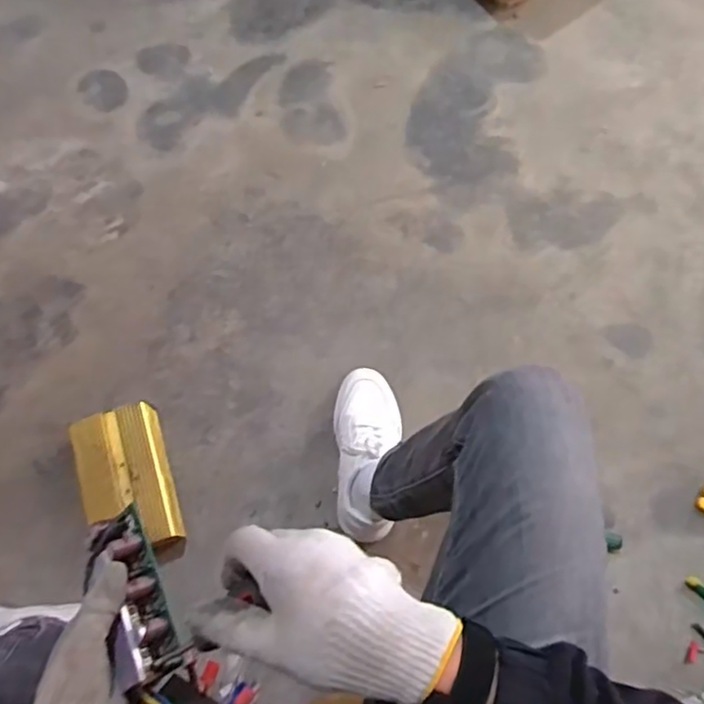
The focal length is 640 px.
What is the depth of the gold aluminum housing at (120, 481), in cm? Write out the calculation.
Edges: (123, 405), (161, 563)
Physical size ≈ 24.9 cm
Apparent size = √((161 - 123)² + (563 - 405)²) = 163 px
Distance from the camera = focal length × physical size / apparent size = 640 × 24.9 / 163 = 97.8 cm
